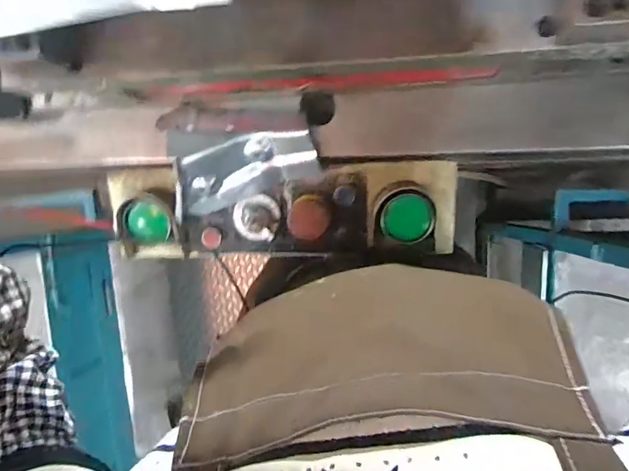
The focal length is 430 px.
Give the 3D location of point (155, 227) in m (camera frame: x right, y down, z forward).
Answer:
(-0.255, -0.013, 0.685)

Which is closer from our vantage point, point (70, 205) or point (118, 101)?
point (118, 101)

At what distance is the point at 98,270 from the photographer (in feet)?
3.535

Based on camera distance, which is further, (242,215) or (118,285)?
(118,285)

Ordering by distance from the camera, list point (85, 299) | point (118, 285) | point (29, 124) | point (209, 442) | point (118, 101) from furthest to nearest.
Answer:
1. point (118, 285)
2. point (85, 299)
3. point (29, 124)
4. point (118, 101)
5. point (209, 442)

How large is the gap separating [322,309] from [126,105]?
17.63 inches

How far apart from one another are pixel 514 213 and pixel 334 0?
86.9cm

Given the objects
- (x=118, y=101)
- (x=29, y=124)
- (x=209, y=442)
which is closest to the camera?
(x=209, y=442)

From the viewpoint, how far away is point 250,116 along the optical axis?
56.4cm

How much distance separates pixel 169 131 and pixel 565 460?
50.6 centimetres

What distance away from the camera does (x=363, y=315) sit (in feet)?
1.011

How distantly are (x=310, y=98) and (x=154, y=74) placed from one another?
0.196 m

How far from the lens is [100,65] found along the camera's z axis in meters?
0.461

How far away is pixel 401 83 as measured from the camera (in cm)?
54.3

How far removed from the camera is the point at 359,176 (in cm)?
59.7

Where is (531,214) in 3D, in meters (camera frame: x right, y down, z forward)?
(0.537, -0.052, 1.059)

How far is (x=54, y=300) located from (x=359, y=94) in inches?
31.58

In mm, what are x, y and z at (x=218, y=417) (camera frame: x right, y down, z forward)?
(-59, 112, 263)

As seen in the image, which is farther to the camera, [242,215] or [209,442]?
[242,215]

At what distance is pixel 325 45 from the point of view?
43.6 centimetres

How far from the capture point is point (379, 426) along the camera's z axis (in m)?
0.240

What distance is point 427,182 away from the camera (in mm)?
578

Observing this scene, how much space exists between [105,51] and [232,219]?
0.869 feet
